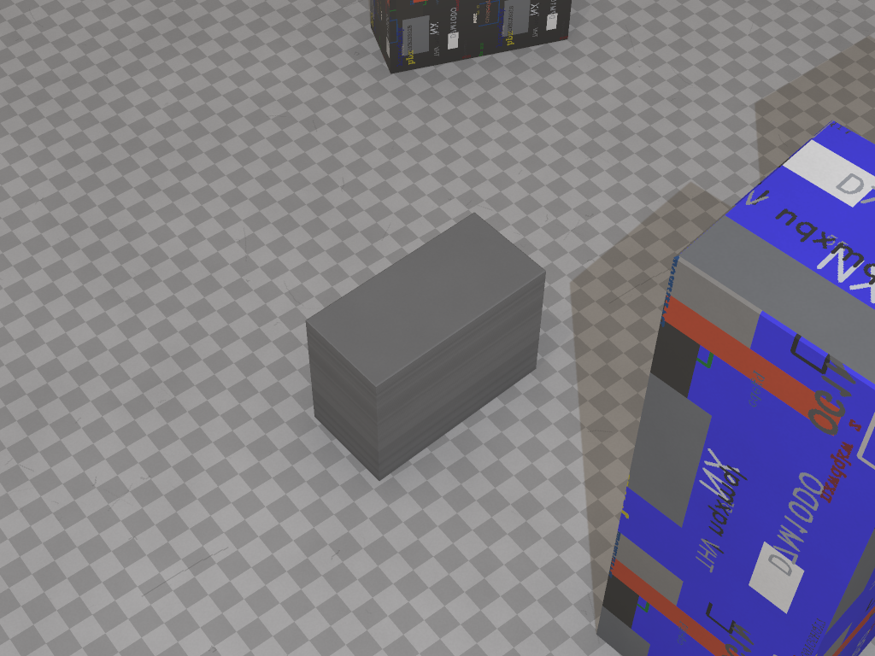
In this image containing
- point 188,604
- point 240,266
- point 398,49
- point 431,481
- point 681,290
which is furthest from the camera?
point 398,49

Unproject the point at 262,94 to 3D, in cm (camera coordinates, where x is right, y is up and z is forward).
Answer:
(-8.4, 11.3, 70.6)

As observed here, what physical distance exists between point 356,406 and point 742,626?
16.8 centimetres

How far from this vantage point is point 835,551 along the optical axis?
1.282 ft

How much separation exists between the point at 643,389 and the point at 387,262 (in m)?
0.13

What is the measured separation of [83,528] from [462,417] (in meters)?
0.15

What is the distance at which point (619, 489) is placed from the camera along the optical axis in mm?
566

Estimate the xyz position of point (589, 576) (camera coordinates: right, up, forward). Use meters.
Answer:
(0.056, -0.092, 0.542)

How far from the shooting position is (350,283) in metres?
0.63

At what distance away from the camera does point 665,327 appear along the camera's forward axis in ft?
1.27

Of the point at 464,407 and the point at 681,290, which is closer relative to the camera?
the point at 681,290

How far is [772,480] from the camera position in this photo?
39.2cm

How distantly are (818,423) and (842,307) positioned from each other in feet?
0.10

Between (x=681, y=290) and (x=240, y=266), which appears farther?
(x=240, y=266)

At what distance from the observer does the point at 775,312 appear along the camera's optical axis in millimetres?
356

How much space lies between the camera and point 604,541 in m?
0.55

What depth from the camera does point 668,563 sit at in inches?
18.06

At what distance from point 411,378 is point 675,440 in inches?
5.57

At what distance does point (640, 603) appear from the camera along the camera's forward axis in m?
0.49

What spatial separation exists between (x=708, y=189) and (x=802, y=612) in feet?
0.95

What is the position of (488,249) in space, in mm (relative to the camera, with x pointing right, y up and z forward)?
(19, 30, 560)

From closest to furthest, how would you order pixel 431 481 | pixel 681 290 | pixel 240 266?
pixel 681 290
pixel 431 481
pixel 240 266

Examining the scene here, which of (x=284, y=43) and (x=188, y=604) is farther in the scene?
(x=284, y=43)
